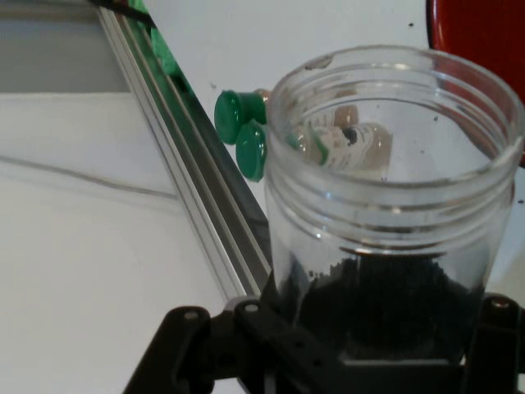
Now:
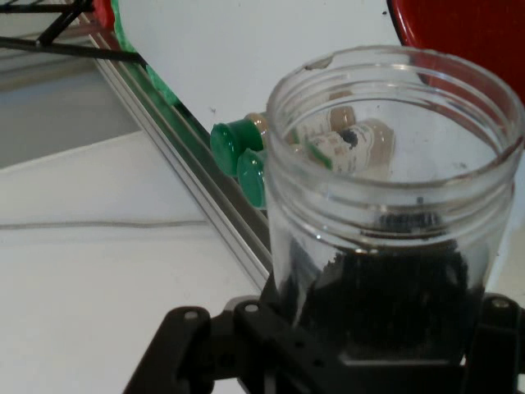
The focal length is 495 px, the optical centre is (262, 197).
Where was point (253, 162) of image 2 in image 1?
[256, 133]
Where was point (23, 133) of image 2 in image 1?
[9, 65]
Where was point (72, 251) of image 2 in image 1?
[34, 193]
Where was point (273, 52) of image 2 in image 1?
[291, 39]
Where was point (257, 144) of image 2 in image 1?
[262, 117]
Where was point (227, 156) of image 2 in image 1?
[230, 124]
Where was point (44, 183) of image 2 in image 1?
[20, 120]
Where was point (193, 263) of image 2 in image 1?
[154, 233]
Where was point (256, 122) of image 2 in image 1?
[264, 98]
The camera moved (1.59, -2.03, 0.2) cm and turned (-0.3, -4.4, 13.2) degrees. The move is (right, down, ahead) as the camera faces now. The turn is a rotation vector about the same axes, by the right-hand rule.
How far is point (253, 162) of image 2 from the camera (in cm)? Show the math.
In image 1: (256, 133)
Lens distortion: small
Without the rotation = (256, 133) rotated by (0.3, 4.4, -13.2) degrees = (279, 129)
Shift in y = 129 - 162 = -33 px
Pixels from centre = 129 - 197 = -68 px
Depth = (focal length * move down - pixels from centre * move ahead) / shift = (495 * (-2.03) - (-68) * 0.2) / (-33) = (-1004.85 - (-13.6)) / (-33) = -991.25 / (-33) = 30.0 cm
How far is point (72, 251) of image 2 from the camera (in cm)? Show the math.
In image 1: (34, 193)
Lens distortion: small
Without the rotation = (34, 193) rotated by (0.3, 4.4, -13.2) degrees = (83, 237)
Shift in y = 237 - 251 = -14 px
Pixels from centre = 237 - 197 = 40 px
Depth = (focal length * move down - pixels from centre * move ahead) / shift = (495 * (-2.03) - 40 * 0.2) / (-14) = (-1004.85 - 8) / (-14) = -1012.85 / (-14) = 72.3 cm
